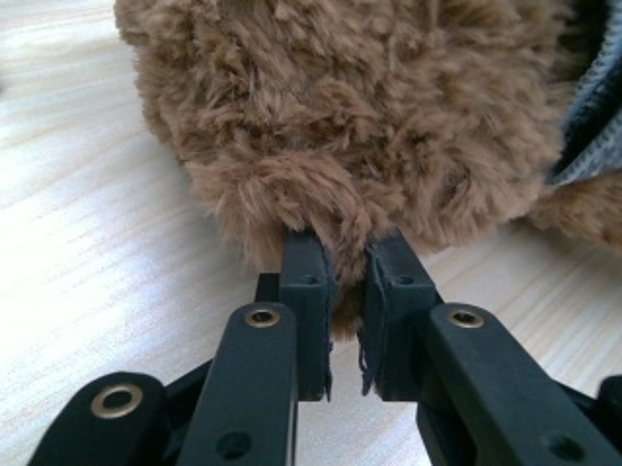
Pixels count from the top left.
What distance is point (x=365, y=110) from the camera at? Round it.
Around 9cm.
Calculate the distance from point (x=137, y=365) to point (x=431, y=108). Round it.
roughly 10cm
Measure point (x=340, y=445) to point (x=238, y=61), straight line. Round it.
About 10cm apart.
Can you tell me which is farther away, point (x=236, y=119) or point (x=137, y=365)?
That's point (x=137, y=365).
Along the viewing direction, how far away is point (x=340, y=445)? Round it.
About 12cm.
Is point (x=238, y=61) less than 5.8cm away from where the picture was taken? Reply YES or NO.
NO
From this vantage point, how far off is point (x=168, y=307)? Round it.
I'd estimate 13cm.
